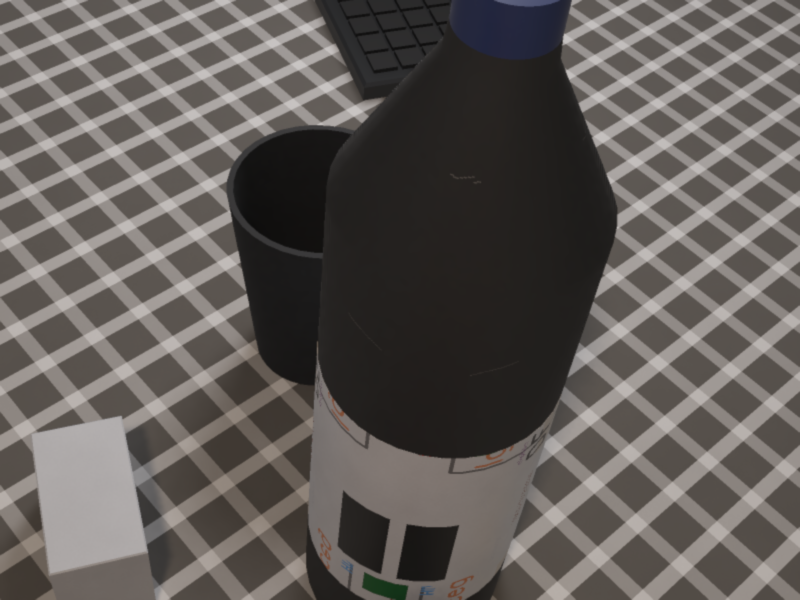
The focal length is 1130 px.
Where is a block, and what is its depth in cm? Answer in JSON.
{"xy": [91, 513], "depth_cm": 46.5}
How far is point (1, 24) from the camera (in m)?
0.738
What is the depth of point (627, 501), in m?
0.548
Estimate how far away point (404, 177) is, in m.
0.308
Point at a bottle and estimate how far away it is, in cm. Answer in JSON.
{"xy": [451, 308], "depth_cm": 31.4}
